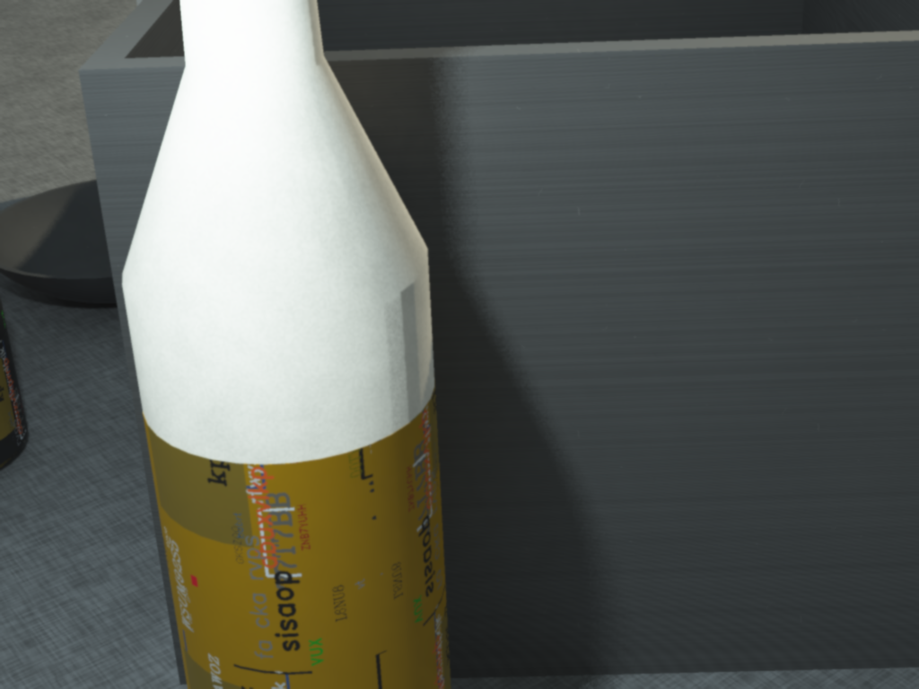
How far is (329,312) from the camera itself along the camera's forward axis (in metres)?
0.316

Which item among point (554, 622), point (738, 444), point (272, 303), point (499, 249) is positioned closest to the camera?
point (272, 303)

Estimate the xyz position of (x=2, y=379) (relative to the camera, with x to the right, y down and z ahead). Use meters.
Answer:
(-0.200, 0.015, 0.606)

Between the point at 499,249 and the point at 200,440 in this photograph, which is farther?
the point at 499,249

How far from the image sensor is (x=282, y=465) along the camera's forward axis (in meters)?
0.329

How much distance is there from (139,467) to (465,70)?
0.992 ft

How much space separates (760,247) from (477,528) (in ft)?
0.427

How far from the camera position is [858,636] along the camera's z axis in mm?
474

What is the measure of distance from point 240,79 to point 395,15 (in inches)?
18.74

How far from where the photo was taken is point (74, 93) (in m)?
1.152

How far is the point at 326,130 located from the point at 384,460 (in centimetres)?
8.2

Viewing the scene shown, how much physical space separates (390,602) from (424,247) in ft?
0.303

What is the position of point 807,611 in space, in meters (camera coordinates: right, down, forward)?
(0.118, 0.090, 0.469)

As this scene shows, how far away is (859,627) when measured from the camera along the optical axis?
0.472 m

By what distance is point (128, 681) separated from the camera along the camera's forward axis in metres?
0.489

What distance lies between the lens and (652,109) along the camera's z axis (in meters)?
0.390

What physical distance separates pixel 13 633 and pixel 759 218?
0.312 metres

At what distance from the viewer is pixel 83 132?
1.057 m

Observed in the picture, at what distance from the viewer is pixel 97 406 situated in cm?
66.9

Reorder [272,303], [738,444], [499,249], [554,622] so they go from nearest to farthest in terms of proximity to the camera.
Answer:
[272,303]
[499,249]
[738,444]
[554,622]

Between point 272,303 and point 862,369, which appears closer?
point 272,303

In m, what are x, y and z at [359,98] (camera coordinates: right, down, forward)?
(-0.028, -0.069, 0.390)

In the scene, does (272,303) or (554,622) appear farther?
(554,622)
